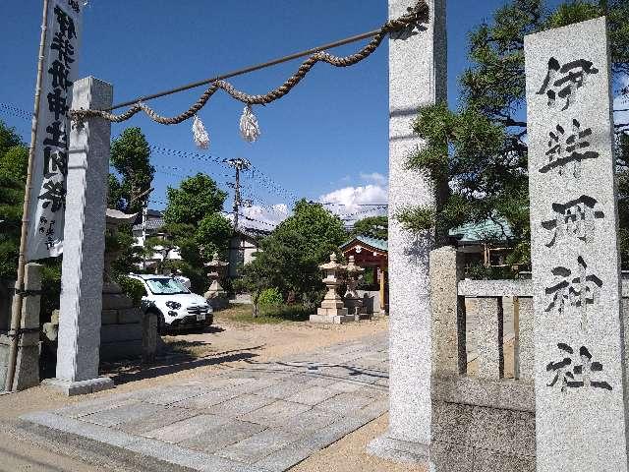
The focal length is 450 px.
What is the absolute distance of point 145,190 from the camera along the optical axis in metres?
25.9

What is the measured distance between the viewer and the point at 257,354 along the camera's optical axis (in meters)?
9.75

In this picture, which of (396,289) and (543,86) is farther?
(396,289)

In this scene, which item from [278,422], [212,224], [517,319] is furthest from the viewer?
[212,224]

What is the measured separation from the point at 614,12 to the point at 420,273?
127 inches

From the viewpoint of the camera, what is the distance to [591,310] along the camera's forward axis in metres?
2.71

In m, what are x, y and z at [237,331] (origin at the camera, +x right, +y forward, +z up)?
(-2.32, 13.58, -2.88)

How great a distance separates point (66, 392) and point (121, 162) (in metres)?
21.8

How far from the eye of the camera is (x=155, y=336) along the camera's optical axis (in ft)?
28.2

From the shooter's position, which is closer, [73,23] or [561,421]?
[561,421]

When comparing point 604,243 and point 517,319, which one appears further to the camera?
point 517,319

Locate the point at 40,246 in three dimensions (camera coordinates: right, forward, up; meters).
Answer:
(-3.97, 6.55, -0.15)

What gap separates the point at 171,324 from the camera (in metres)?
12.5

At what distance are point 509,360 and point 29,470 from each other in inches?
269

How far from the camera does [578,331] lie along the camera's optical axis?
2740 mm

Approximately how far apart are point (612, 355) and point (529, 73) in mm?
1846

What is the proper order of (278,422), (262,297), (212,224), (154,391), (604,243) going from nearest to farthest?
(604,243), (278,422), (154,391), (262,297), (212,224)

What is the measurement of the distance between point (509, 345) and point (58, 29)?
30.6 feet

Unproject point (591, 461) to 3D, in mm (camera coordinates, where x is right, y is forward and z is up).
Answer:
(1634, 2666, -1332)

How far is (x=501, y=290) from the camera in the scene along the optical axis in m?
3.21

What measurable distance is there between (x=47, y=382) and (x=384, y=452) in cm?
510

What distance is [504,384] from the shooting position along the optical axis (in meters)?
3.06

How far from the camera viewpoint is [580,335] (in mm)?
2732
